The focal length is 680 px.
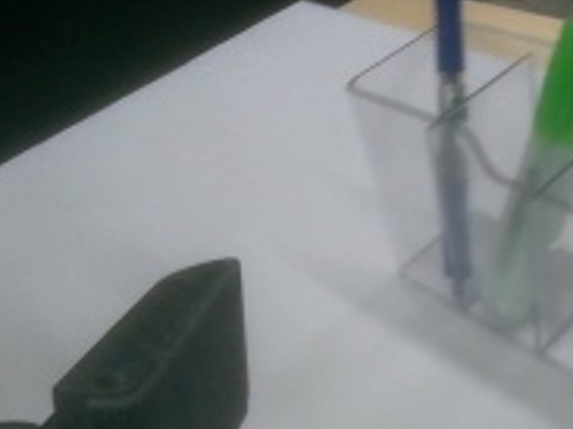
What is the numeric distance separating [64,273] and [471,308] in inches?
8.92

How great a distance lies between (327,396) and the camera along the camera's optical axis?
0.907ft

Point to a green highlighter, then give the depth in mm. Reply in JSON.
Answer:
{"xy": [555, 129], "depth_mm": 232}

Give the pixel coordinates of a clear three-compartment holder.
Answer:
(392, 148)

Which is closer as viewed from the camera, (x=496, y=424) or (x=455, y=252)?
(x=496, y=424)

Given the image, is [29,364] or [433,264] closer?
[433,264]

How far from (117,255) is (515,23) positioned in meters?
0.350

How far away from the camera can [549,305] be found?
0.234 meters

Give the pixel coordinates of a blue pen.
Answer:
(449, 117)

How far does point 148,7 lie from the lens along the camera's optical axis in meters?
1.040

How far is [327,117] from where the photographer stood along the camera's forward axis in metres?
0.448

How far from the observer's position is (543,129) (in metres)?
0.237

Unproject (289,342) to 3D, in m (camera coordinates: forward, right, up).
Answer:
(0.305, 0.002, -0.057)

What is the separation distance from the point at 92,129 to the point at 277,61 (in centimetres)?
14.2

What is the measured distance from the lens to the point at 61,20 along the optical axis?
3.174ft

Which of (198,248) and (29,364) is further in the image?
(198,248)

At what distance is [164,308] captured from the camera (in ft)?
0.276

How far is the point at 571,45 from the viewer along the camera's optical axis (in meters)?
0.223

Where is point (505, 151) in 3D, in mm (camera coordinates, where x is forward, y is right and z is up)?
(256, 85, 24)

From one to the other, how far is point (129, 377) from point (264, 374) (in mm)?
232
